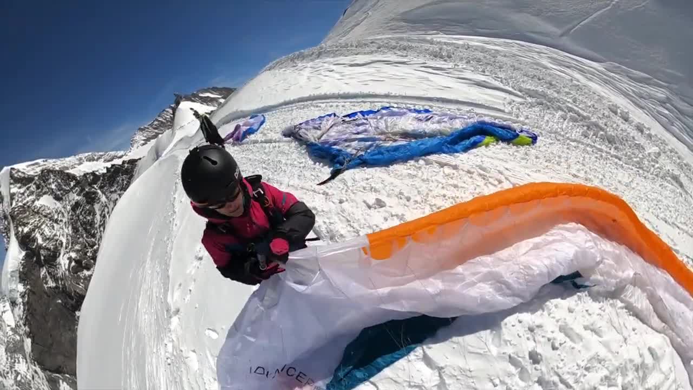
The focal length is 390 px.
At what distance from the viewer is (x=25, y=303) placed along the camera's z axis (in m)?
25.0

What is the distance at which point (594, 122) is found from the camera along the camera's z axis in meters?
3.60

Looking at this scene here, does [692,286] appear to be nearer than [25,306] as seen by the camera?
Yes

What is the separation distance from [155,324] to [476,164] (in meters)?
2.49

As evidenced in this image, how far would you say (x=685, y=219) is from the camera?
9.70 feet

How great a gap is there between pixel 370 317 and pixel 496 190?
1239mm

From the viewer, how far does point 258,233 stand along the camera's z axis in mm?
1577

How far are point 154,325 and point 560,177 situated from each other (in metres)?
3.00

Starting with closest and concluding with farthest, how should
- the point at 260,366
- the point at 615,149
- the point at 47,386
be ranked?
1. the point at 260,366
2. the point at 615,149
3. the point at 47,386

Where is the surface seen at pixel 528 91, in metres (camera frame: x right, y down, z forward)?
(1.85, -1.05, 3.98)

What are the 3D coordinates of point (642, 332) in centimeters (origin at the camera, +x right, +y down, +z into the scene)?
(130, 60, 172)

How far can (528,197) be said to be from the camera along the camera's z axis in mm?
1789

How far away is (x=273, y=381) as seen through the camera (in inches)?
63.9

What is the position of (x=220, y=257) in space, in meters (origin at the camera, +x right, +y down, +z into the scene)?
(-0.48, 0.24, 1.51)

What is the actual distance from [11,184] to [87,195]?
4.94 m

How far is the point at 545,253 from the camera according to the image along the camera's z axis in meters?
1.69

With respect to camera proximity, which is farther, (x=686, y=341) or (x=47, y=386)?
(x=47, y=386)

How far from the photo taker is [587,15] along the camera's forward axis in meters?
4.22

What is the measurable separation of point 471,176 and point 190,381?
6.84ft

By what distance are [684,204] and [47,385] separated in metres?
31.9

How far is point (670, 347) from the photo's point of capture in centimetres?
172

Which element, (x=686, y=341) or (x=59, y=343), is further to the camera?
(x=59, y=343)

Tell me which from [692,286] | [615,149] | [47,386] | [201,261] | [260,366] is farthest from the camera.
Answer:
[47,386]
